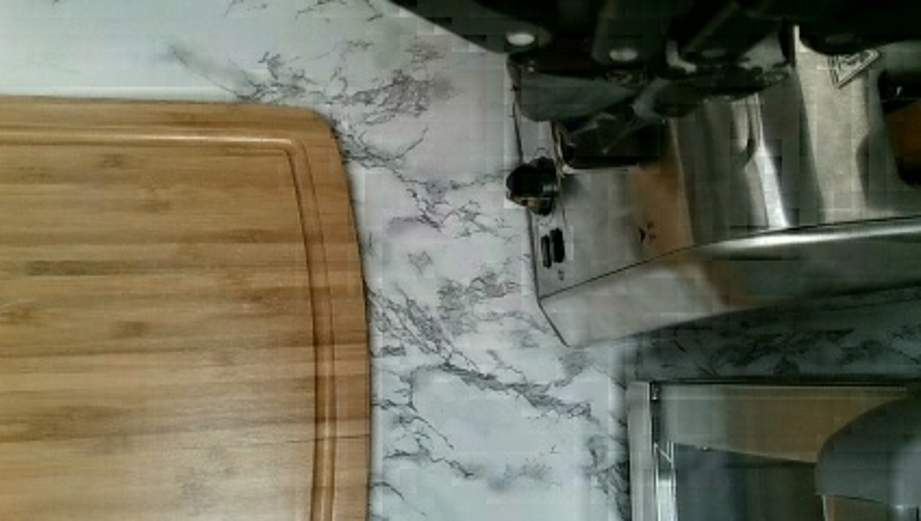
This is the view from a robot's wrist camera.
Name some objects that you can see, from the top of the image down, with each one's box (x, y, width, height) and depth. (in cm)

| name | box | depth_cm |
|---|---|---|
| stainless steel appliance | [530, 43, 391, 302] | 20.7 |
| wooden cutting board | [0, 98, 369, 423] | 31.5 |

